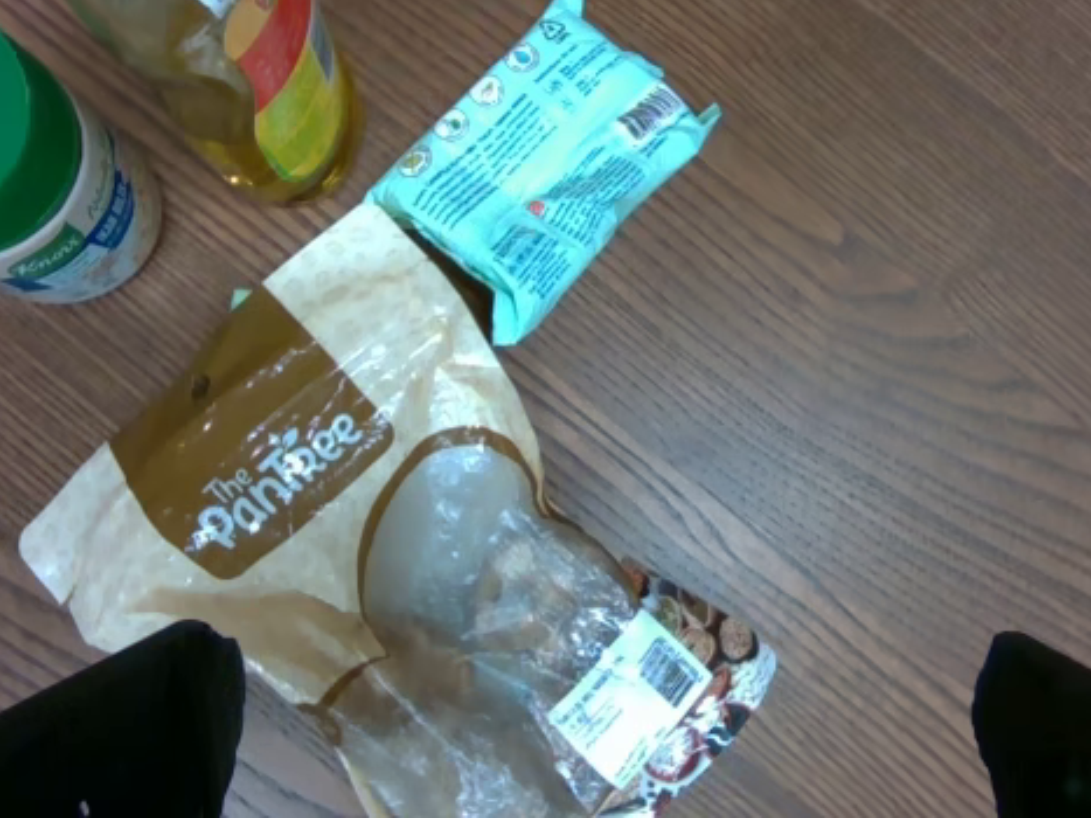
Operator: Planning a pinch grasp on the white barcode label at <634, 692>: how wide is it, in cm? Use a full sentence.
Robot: To fit around the white barcode label at <634, 692>, the fingers should spread 4.9 centimeters.
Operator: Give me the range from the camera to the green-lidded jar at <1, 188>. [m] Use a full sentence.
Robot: The z-distance from the camera to the green-lidded jar at <1, 188> is 0.194 meters.
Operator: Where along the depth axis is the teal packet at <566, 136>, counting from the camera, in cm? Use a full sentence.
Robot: The teal packet at <566, 136> lies at roughly 27.6 centimeters from the camera.
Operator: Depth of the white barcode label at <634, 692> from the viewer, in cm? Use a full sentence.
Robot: Relative to the camera, the white barcode label at <634, 692> sits at a depth of 25.2 centimeters.
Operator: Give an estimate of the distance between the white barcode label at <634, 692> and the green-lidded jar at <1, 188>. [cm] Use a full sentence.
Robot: The actual distance between the white barcode label at <634, 692> and the green-lidded jar at <1, 188> is close to 23.3 centimeters.
